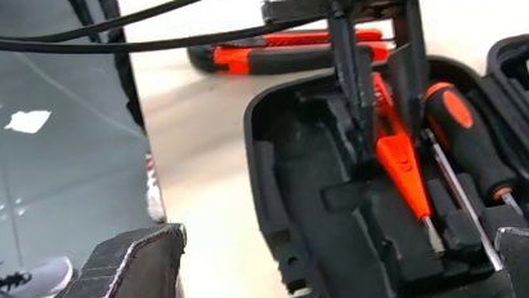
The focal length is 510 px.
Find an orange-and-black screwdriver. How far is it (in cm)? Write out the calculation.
Pixel: (461, 132)
Edge pixels: (459, 163), (491, 141)
Span in the image = √((491 − 459)² + (163 − 141)²) = 39 px
Actual span ≈ 2.0 cm
Depth = focal length × actual span ÷ span in the image = 510 × 2.0 ÷ 39 = 26.2 cm
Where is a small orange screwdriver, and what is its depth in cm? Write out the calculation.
Pixel: (395, 147)
Edge pixels: (386, 171), (416, 160)
Span in the image = √((416 − 386)² + (171 − 160)²) = 32 px
Actual span ≈ 1.6 cm
Depth = focal length × actual span ÷ span in the image = 510 × 1.6 ÷ 32 = 25.5 cm
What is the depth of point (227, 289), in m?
0.24
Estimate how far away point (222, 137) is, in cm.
30.6
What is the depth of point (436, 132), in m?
0.28
